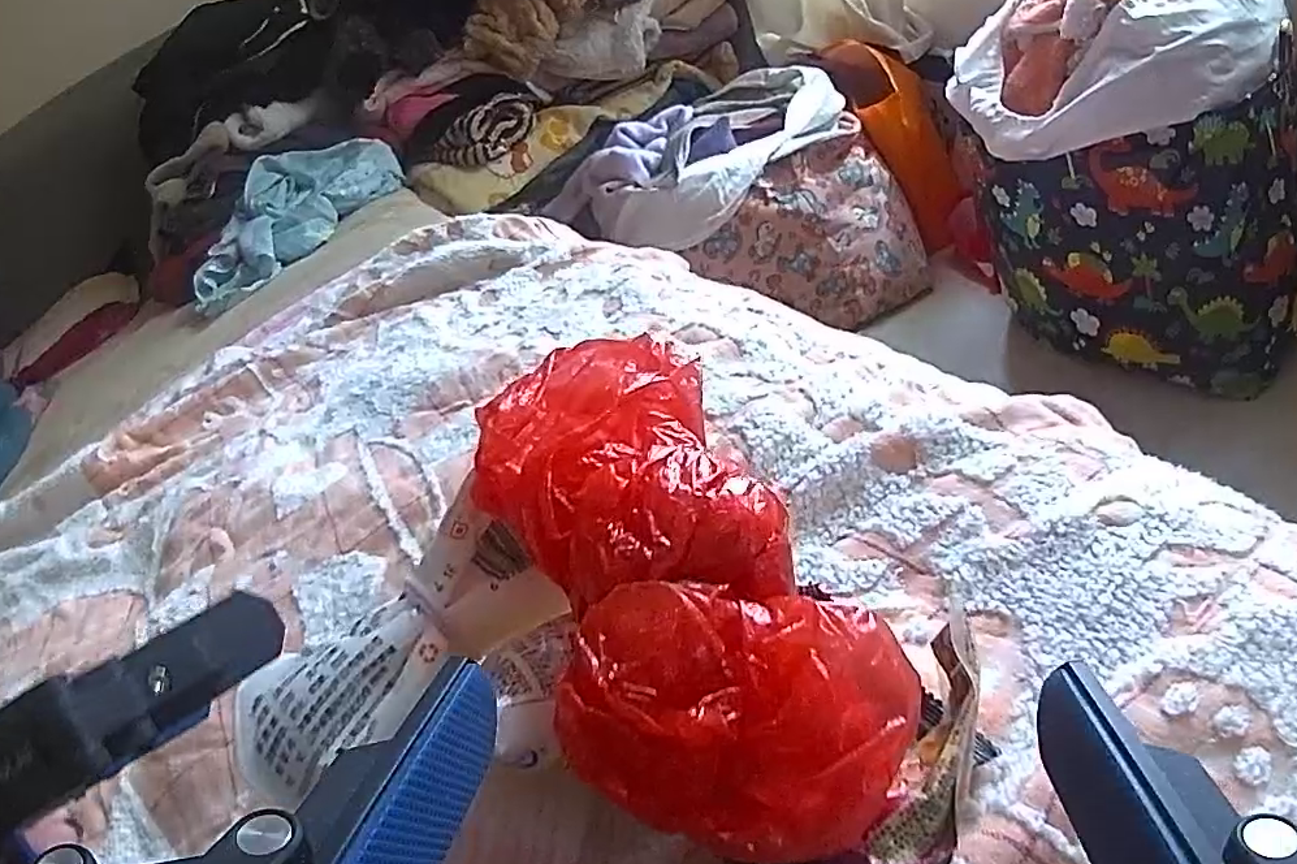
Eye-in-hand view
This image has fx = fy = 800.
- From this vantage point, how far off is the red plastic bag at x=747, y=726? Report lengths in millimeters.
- The red plastic bag at x=747, y=726 sits about 151 mm away.
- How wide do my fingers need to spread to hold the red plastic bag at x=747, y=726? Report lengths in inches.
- Something like 2.8 in.
